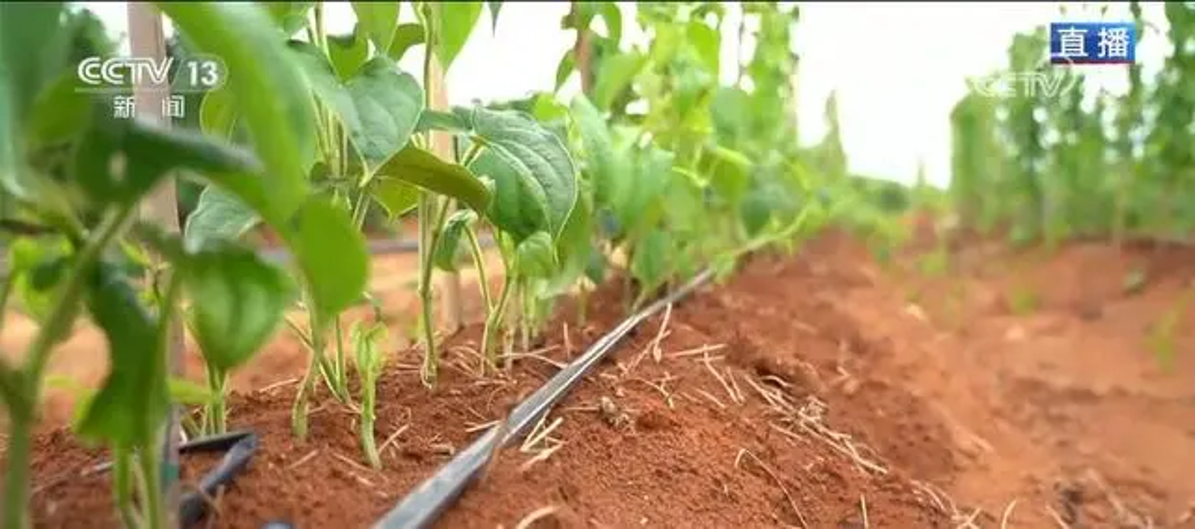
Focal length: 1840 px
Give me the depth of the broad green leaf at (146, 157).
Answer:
118.7 cm
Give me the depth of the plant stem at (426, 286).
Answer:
184.3 cm
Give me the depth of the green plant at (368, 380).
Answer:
163.2 cm
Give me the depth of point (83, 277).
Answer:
124.4 cm
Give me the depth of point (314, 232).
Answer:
127.3 cm
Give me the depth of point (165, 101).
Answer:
150.8 cm
